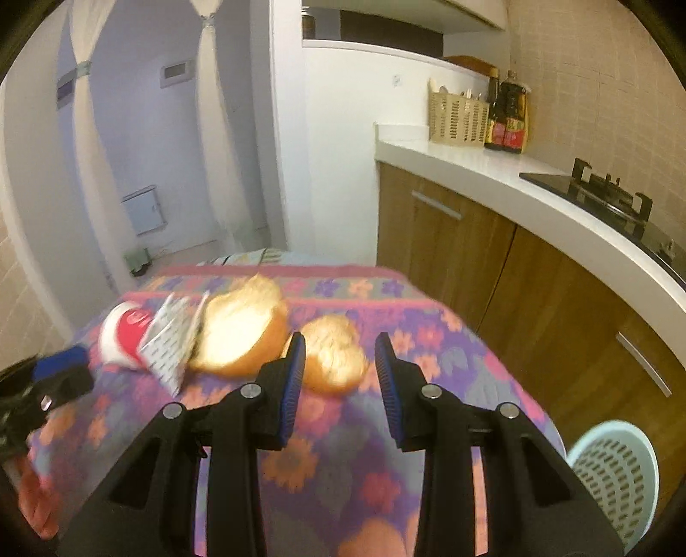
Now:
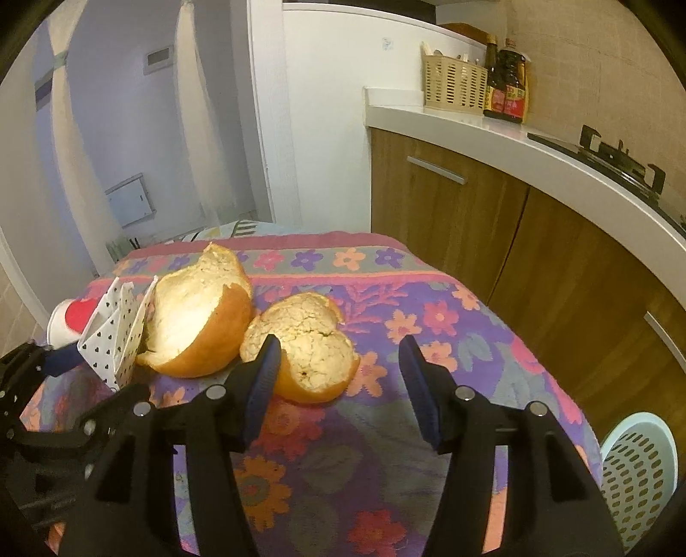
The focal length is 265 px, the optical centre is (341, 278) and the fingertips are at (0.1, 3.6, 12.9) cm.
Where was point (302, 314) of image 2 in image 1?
[326, 331]
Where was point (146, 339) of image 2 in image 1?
[197, 347]
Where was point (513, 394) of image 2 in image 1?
[484, 397]
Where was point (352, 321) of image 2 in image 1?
[363, 337]
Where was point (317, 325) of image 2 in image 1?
[337, 339]
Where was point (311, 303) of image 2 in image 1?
[332, 323]
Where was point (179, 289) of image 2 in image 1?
[226, 308]
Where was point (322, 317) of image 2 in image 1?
[341, 333]
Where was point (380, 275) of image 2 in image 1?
[385, 302]
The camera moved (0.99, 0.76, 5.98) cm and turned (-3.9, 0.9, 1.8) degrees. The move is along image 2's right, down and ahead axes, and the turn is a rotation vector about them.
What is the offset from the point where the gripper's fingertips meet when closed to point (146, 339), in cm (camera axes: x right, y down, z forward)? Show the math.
Same point in image 1: (197, 347)
Lens distortion: too large to triangulate
Depth by eye ~ 15.1 cm
Right of the camera ~ -14.3 cm
Down from the camera ~ 4.5 cm
Offset = (right, down, depth) - fingertips = (-14.3, 4.5, 15.1) - (0.1, 3.6, 12.9) = (-14.4, 0.9, 2.2) cm
Is that point where the fingertips would close? no
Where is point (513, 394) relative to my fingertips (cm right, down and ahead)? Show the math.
Same point in image 1: (484, 397)
Lens distortion: too large to triangulate
Depth by eye ~ 12.8 cm
Right of the camera ~ 10.8 cm
Down from the camera ~ 7.3 cm
Offset = (right, down, depth) - fingertips = (10.8, 7.3, 12.8) - (0.1, 3.6, 12.9) = (10.7, 3.7, -0.1) cm
Is that point where the fingertips would close? no
